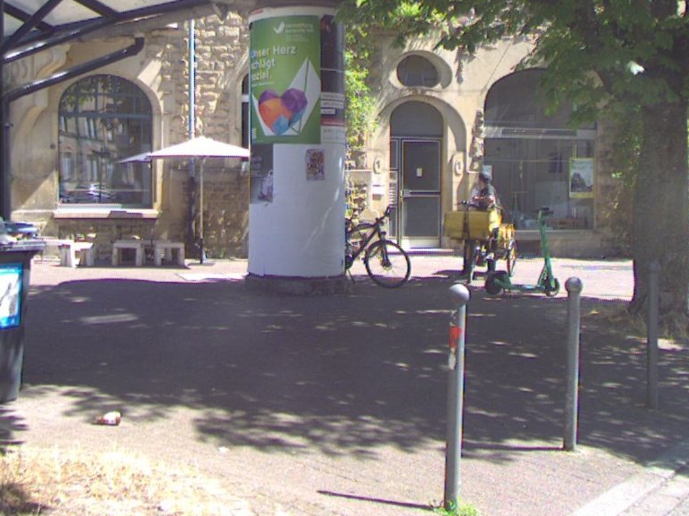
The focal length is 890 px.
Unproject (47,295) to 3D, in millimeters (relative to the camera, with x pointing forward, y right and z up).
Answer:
(10668, -3670, -457)

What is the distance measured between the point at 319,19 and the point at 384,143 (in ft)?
21.8

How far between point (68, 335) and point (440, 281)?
690 cm

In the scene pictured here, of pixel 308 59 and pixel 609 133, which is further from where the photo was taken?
pixel 609 133

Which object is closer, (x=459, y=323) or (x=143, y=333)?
(x=143, y=333)

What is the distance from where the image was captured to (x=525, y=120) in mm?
22953

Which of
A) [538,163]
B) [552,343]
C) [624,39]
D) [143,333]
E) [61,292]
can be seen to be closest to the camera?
[143,333]

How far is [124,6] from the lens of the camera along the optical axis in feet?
22.0

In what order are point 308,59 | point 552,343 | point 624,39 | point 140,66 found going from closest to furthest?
point 552,343 → point 624,39 → point 308,59 → point 140,66

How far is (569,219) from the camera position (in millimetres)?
21391

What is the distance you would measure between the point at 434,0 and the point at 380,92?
8.52 meters

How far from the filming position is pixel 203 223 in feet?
55.4

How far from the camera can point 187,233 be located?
16.8 m

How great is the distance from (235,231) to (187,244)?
0.99 meters

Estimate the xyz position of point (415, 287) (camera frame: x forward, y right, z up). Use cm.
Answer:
(1278, 94, -38)

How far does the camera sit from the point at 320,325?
898 cm

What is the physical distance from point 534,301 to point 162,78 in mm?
8611

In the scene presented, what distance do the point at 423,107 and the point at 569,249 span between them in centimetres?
443

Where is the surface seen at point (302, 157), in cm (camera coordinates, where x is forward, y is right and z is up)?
(1188, -58, 129)

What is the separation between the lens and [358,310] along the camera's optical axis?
396 inches

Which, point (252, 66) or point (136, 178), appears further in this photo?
point (136, 178)

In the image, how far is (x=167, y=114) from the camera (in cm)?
1651

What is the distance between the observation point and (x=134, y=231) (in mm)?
16429
